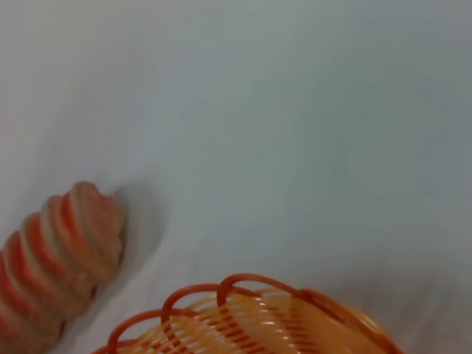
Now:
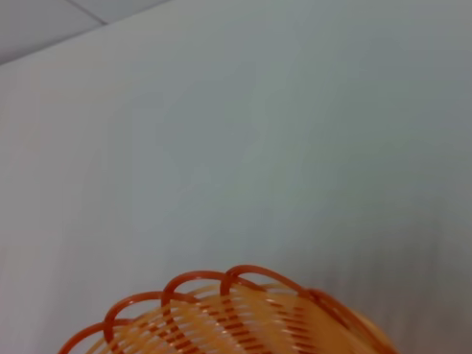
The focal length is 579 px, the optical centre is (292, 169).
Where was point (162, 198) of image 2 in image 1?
[149, 51]
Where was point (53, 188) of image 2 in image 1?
[45, 30]
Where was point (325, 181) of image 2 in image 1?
[305, 53]
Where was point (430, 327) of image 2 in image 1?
[371, 188]
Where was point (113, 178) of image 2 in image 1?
[105, 27]
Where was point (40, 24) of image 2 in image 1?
out of view
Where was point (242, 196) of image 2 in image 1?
[225, 57]
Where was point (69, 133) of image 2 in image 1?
out of view
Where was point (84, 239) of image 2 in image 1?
[70, 81]
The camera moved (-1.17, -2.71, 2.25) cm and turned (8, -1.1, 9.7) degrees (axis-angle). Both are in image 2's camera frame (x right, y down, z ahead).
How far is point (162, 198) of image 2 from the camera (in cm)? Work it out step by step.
Same point in image 1: (149, 51)
Lens distortion: small
With the camera's turn undone = (149, 51) rotated by (-8, 1.1, -9.7) degrees = (152, 158)
Shift in y = 158 - 198 = -40 px
Pixels from centre = 158 - 169 = -11 px
Depth = (focal length * move down - pixels from centre * move ahead) / shift = (579 * (-2.71) - (-11) * 2.25) / (-40) = (-1569.09 - (-24.75)) / (-40) = -1544.34 / (-40) = 38.6 cm
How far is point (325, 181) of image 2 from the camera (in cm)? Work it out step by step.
Same point in image 1: (305, 53)
Lens distortion: small
With the camera's turn undone = (305, 53) rotated by (-8, 1.1, -9.7) degrees = (303, 133)
Shift in y = 133 - 181 = -48 px
Pixels from centre = 133 - 169 = -36 px
Depth = (focal length * move down - pixels from centre * move ahead) / shift = (579 * (-2.71) - (-36) * 2.25) / (-48) = (-1569.09 - (-81)) / (-48) = -1488.09 / (-48) = 31.0 cm
